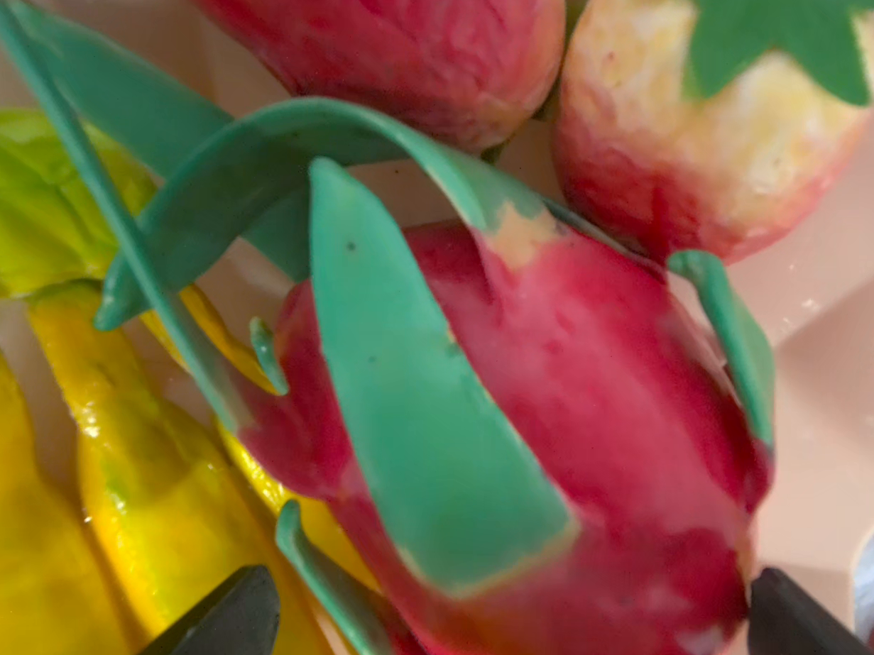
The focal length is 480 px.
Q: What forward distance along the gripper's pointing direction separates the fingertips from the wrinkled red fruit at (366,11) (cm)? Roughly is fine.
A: 2 cm
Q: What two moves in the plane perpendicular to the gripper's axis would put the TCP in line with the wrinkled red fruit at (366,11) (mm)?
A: 19 mm to the left; 95 mm up
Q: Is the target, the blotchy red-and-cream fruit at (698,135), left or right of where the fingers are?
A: right
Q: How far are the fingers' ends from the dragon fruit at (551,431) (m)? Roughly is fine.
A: 0.04 m
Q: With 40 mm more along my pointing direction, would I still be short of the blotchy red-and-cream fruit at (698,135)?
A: no
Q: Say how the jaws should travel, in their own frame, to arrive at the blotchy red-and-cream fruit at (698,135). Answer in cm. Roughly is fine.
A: 3 cm to the right; 8 cm up; 2 cm forward
